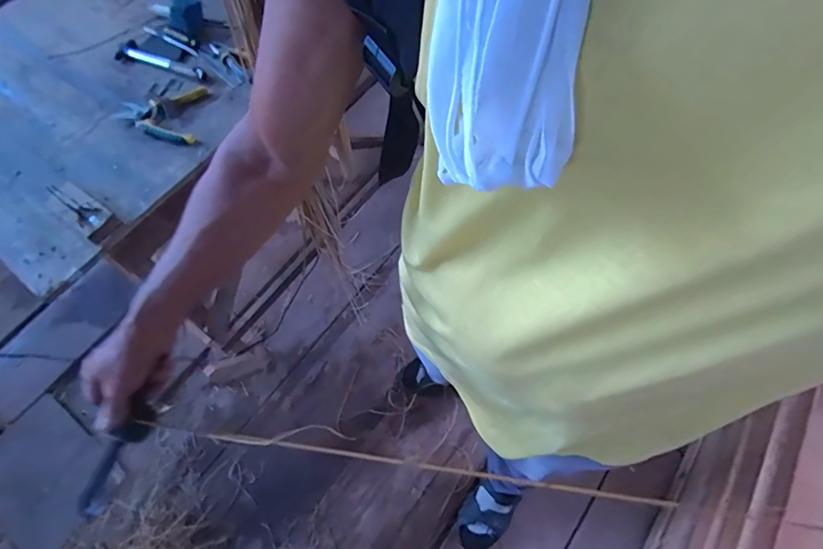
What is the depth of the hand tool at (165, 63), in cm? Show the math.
Edges: (116, 52), (207, 77)
True size across the line of sight ≈ 18.8 cm
Apparent size = sqrt((207 - 116)^2 + (77 - 52)^2) = 94 px
Focal length ≈ 440 px
Distance from the camera = focal length * true size / apparent size = 440 * 18.8 / 94 = 88.0 cm
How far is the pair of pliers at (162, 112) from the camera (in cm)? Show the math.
Edges: (115, 116), (210, 93)
True size across the line of sight ≈ 18.2 cm
Apparent size = sqrt((210 - 115)^2 + (116 - 93)^2) = 98 px
Distance from the camera = focal length * true size / apparent size = 440 * 18.2 / 98 = 81.7 cm
